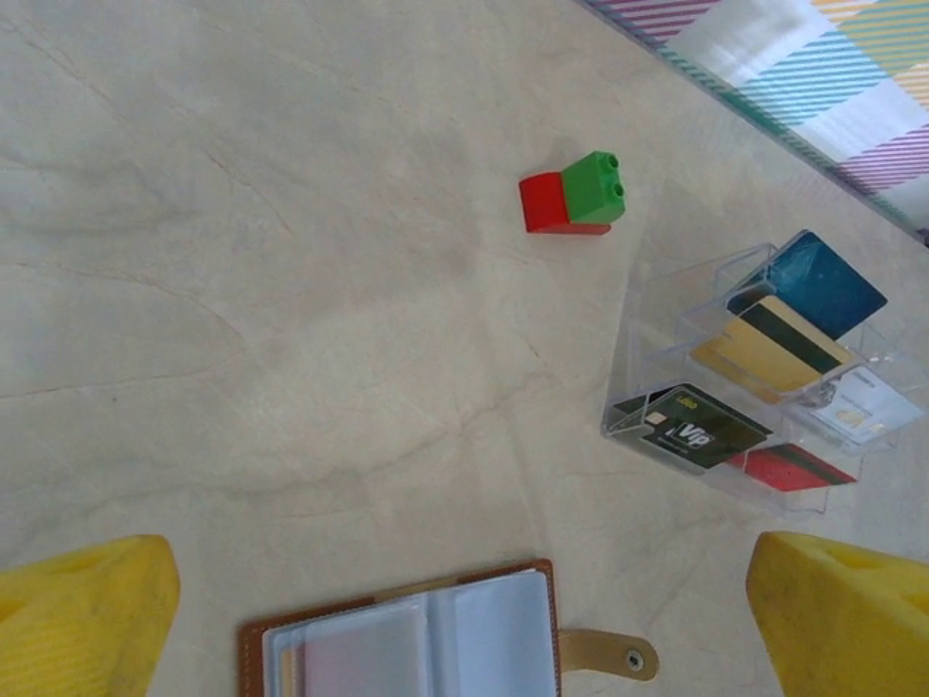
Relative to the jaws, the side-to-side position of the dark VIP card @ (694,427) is 14.2cm right.
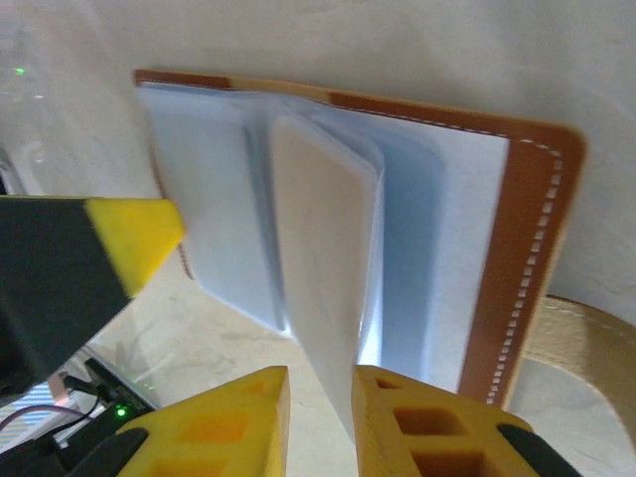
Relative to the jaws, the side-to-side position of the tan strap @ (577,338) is 6.6cm right.
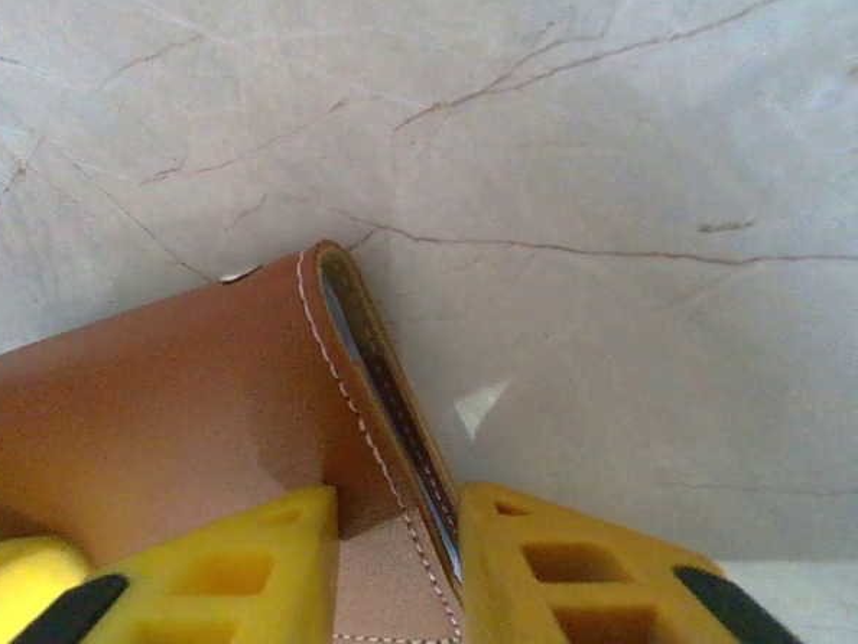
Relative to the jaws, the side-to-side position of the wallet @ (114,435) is 5.1cm left.
